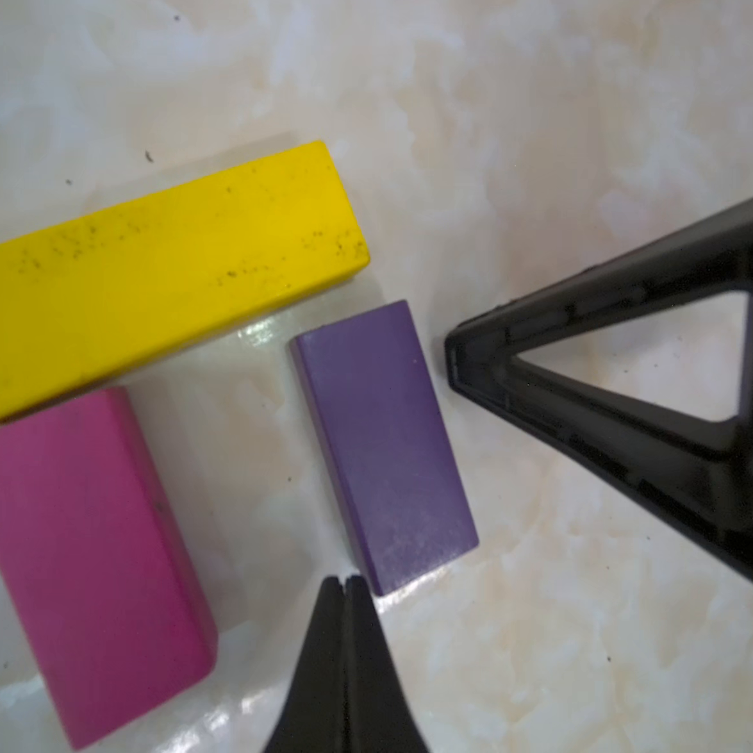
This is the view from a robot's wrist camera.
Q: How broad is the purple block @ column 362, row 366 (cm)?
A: 2.9
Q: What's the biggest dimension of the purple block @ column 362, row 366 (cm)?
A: 5.7
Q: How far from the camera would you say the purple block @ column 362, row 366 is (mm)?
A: 97
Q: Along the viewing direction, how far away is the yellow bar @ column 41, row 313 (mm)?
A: 83
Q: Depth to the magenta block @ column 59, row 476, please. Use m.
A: 0.083
